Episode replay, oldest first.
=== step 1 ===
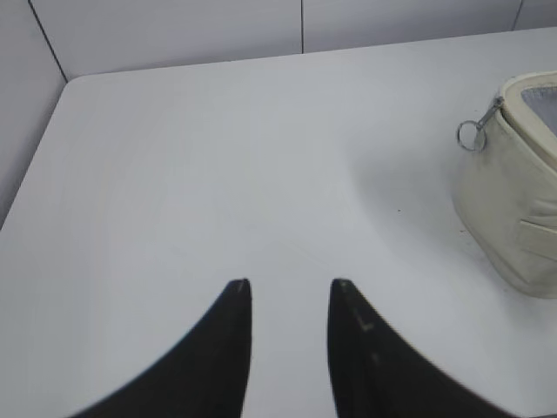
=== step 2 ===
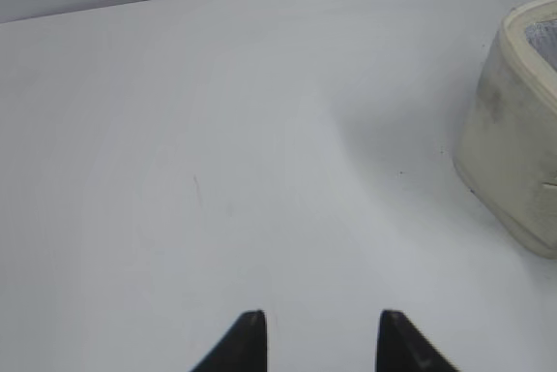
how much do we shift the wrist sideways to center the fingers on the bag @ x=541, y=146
right by 15.3 cm
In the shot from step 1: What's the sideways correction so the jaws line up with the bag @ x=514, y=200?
right by 18.6 cm
